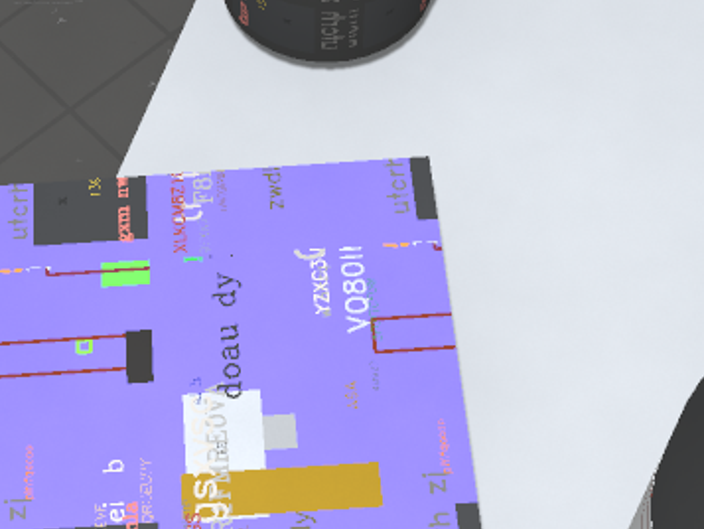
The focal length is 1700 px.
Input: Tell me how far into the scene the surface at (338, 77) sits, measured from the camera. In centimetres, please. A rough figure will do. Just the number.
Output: 52
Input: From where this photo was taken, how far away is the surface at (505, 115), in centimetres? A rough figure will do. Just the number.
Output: 52
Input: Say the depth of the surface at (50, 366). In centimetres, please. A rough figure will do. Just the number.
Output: 44
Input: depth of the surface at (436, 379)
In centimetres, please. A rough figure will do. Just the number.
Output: 45
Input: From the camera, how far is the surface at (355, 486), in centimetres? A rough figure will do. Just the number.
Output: 43
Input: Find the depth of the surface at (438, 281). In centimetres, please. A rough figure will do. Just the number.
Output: 46
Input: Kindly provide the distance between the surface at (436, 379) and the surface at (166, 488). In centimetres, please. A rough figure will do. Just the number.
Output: 8
